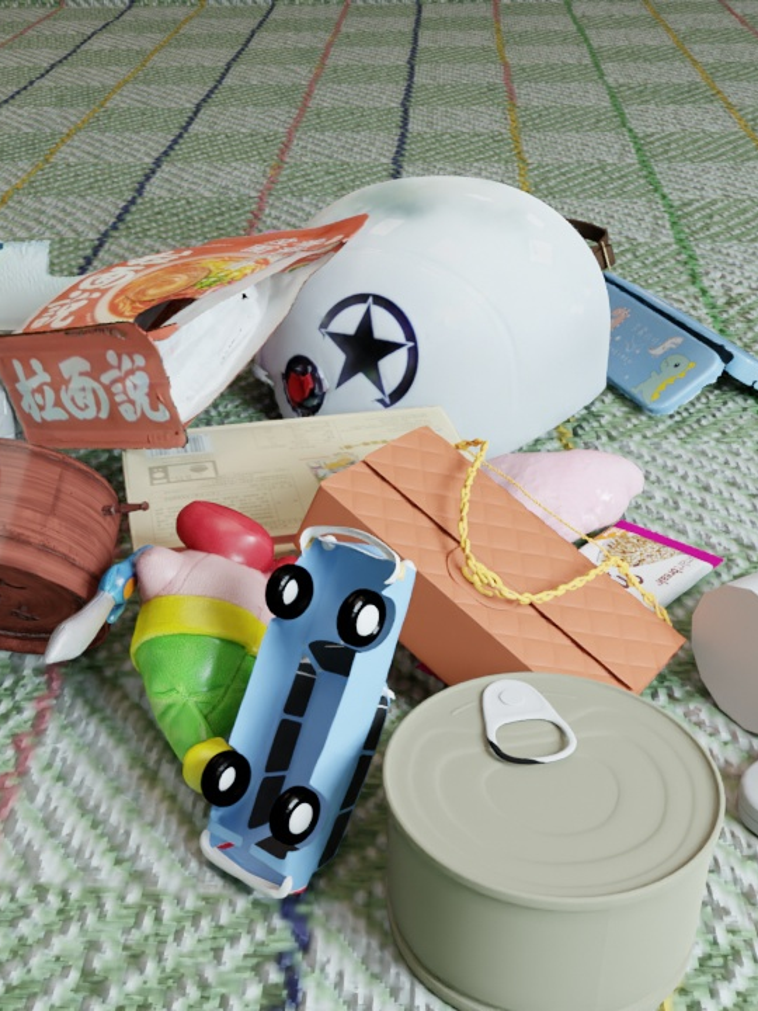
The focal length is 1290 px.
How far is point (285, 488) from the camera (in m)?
0.73
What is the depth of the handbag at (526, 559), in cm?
63.3
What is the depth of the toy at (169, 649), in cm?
61.1
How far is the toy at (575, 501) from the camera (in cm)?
76.4
